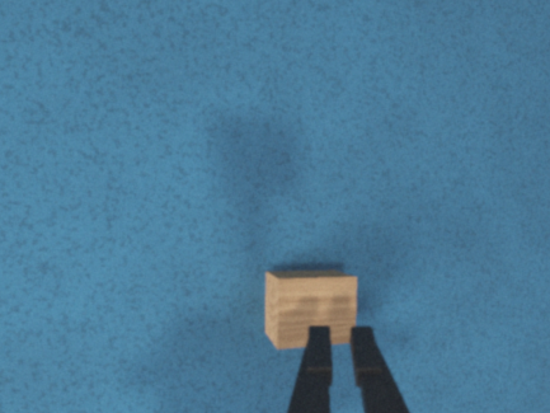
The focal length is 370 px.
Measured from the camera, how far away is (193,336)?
161 mm

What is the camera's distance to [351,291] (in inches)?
5.95

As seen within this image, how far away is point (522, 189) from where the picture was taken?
0.204 m

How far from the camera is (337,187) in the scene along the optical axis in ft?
0.589

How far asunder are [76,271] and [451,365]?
0.190m

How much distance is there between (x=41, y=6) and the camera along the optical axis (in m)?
0.158

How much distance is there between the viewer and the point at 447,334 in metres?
0.189

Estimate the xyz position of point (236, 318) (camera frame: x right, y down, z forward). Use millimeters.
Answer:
(-17, 52, 166)

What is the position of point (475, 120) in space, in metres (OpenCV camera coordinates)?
(0.111, -0.047, 0.199)

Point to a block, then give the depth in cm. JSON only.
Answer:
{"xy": [309, 305], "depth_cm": 14.7}

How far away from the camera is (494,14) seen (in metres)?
0.205

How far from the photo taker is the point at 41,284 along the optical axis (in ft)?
0.496

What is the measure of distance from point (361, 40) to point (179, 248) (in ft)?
0.432
